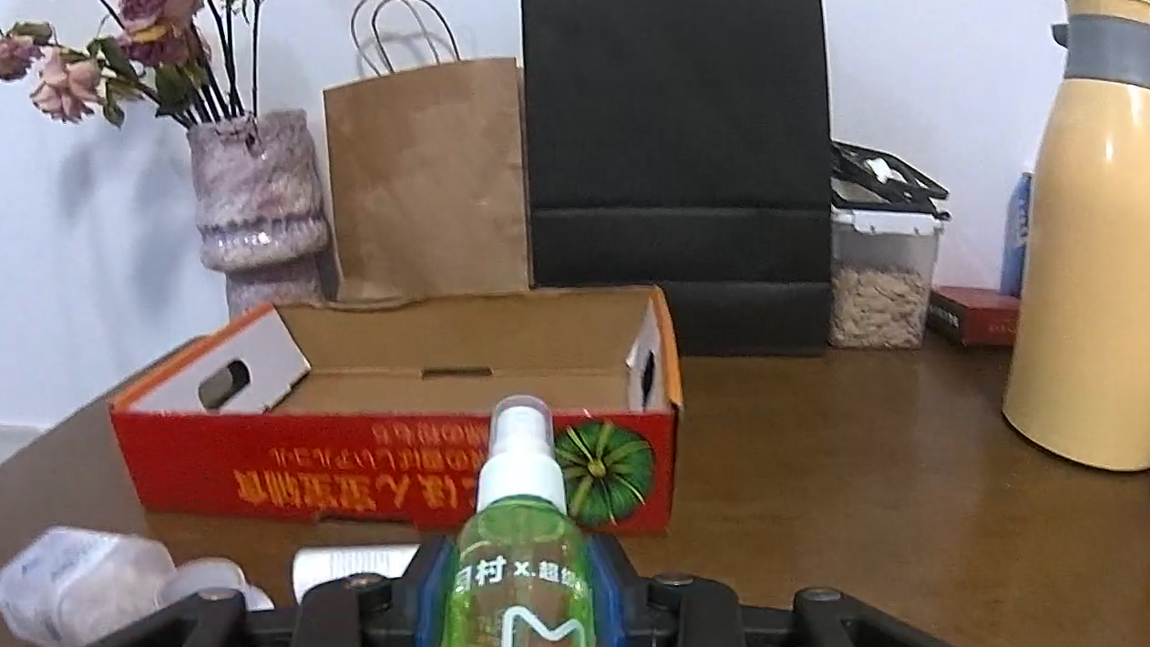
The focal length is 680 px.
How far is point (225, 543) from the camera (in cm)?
34.4
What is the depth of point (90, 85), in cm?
48.4
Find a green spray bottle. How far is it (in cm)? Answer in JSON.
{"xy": [518, 589], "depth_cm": 11.3}
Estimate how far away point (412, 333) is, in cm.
54.9
